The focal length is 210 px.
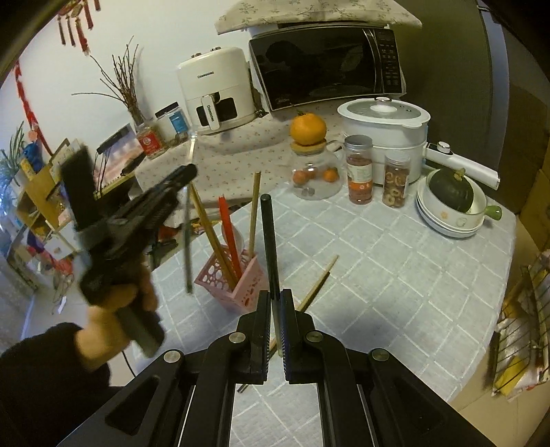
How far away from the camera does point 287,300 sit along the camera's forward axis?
3.77 inches

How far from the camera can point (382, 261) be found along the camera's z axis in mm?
342

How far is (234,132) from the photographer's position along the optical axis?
2.034 feet

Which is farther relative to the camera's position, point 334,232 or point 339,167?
point 339,167

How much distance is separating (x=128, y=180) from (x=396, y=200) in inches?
42.23

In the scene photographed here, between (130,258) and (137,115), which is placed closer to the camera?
(130,258)

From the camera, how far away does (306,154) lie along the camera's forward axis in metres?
0.432

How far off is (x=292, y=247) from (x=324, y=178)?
18.7cm

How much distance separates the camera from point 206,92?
1.669ft

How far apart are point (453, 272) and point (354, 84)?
0.565 metres

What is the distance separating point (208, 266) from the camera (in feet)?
1.013

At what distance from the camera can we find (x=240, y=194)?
0.732m

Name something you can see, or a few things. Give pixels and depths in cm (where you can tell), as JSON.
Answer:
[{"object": "black chopstick", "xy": [270, 240], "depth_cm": 12.3}, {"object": "wire rack", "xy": [522, 330]}, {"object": "glass teapot", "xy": [315, 179]}, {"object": "microwave", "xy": [327, 65], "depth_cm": 42.9}, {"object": "pink holder", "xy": [240, 289], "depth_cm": 27.4}, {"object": "red stick", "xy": [228, 234], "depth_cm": 28.1}]

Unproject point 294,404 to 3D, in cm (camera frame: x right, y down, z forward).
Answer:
(2.5, 22.6, 23.0)

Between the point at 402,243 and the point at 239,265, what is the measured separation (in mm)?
299

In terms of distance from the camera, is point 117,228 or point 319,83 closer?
point 117,228

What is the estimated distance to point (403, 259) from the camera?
331 millimetres

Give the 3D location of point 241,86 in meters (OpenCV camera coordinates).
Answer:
(-0.113, -0.495, 0.538)
